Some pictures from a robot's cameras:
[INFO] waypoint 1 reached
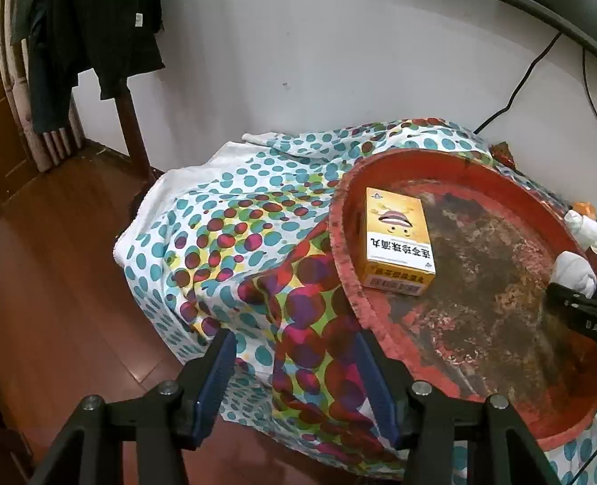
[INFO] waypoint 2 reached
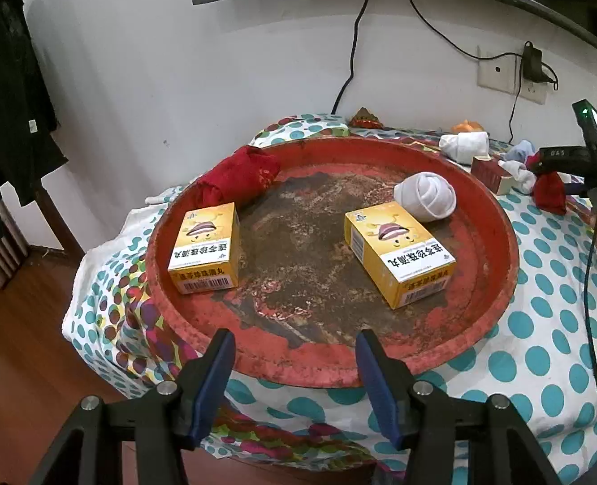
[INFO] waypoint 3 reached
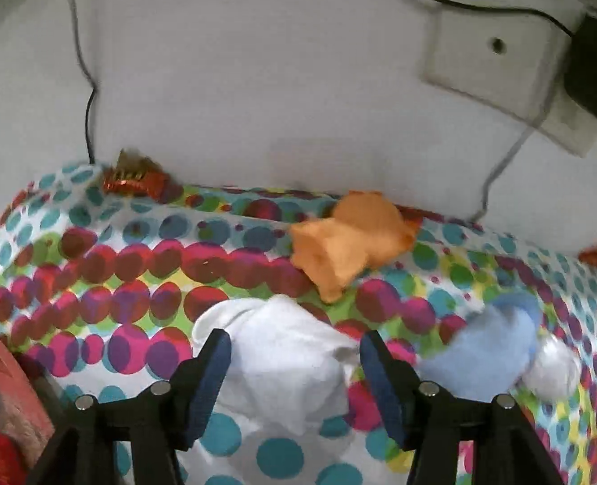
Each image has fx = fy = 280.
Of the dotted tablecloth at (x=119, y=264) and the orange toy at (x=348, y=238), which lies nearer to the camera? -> That's the orange toy.
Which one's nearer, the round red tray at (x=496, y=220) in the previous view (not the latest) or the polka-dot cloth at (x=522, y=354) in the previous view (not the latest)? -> It's the polka-dot cloth.
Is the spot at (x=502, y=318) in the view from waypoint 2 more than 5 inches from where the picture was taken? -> yep
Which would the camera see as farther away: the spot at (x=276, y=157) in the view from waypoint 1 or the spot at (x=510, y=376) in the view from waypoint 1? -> Farther: the spot at (x=276, y=157) in the view from waypoint 1
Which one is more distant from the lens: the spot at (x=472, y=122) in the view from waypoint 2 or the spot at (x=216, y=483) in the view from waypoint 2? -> The spot at (x=216, y=483) in the view from waypoint 2 is more distant.
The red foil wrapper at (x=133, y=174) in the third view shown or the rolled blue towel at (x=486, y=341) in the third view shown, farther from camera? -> The red foil wrapper is further.
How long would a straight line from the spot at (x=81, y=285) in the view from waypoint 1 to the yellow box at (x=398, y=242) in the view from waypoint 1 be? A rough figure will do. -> It's about 47 inches.
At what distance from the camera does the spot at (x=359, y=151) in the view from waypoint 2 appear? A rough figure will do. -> I'd say 14 inches.
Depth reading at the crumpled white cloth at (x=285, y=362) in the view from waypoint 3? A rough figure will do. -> 4 inches, roughly.
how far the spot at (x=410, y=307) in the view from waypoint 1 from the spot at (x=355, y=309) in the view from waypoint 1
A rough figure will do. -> Straight line: 3 inches.
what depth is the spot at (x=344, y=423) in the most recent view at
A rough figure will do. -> Around 5 inches.
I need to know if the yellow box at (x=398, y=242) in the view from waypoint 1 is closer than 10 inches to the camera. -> yep
